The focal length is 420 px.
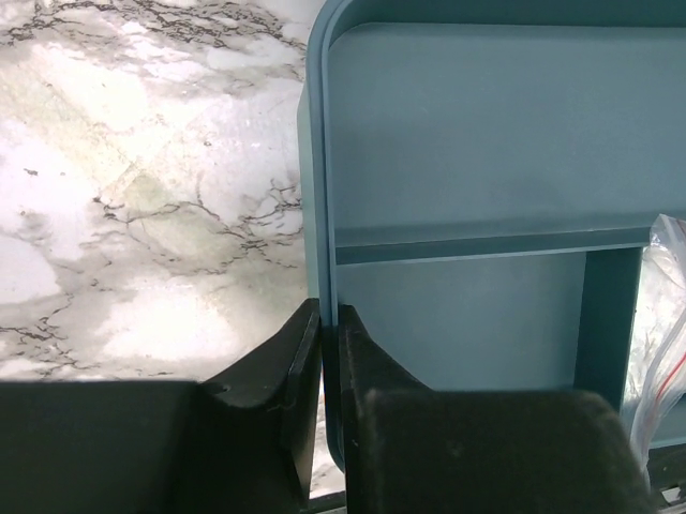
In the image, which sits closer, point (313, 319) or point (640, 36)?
point (313, 319)

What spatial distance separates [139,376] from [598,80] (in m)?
0.277

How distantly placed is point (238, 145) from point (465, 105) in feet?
0.414

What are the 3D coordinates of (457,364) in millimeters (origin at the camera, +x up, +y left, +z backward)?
(-48, -52, -194)

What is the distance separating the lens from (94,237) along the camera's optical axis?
0.227 metres

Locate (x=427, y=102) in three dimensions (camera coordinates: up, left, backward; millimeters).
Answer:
(60, -30, -156)

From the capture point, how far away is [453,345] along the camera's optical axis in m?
0.192

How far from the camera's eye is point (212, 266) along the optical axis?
24.1cm

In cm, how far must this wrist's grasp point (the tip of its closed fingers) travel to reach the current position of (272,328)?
11.6

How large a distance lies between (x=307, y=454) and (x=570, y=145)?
15.2cm

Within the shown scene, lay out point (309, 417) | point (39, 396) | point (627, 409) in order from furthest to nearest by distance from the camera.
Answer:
point (627, 409)
point (309, 417)
point (39, 396)

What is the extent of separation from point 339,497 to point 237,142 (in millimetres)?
246

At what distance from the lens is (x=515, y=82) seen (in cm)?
15.9

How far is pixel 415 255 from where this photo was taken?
0.503 feet

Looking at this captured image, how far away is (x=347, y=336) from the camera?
4.21 inches

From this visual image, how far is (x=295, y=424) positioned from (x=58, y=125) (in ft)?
0.709

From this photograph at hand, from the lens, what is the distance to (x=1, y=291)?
22.5 centimetres

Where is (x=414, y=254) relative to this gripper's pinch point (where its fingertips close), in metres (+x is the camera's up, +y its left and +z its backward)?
(0.022, -0.031, -0.005)

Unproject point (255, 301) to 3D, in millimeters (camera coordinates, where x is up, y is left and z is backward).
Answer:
(-23, 54, -251)

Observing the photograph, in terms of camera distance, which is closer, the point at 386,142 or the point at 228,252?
the point at 386,142

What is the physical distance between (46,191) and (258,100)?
0.121 metres

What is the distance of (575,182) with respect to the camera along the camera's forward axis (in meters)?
0.171

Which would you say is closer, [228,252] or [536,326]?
[536,326]

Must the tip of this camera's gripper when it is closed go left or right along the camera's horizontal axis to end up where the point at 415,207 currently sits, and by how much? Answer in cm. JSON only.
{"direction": "right", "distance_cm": 3.3}

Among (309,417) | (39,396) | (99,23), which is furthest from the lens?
(99,23)

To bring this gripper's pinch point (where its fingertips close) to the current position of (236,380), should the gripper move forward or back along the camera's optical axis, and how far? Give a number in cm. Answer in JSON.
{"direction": "back", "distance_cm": 7.1}

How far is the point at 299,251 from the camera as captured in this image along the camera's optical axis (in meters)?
0.248
